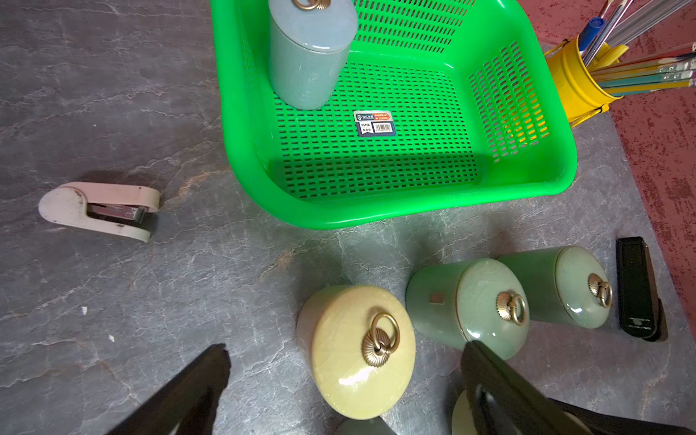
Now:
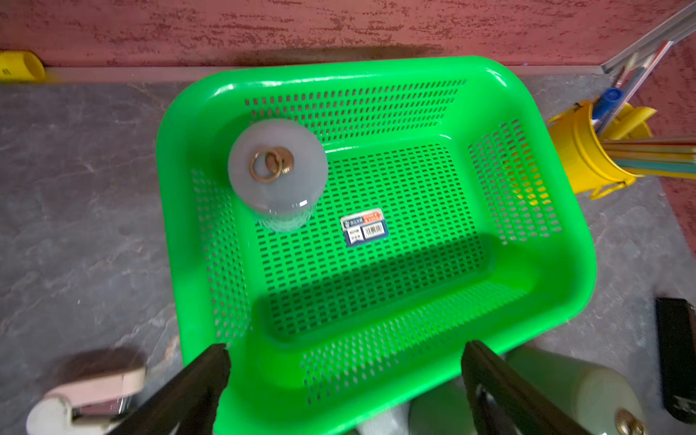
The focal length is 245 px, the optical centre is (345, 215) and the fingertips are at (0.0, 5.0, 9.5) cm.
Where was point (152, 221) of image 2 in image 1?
[174, 72]
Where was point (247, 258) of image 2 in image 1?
[267, 123]
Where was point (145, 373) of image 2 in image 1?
[159, 198]
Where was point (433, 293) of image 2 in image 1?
[433, 191]
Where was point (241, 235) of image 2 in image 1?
[262, 101]
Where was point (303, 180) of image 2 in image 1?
[336, 22]
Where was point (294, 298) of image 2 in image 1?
[307, 168]
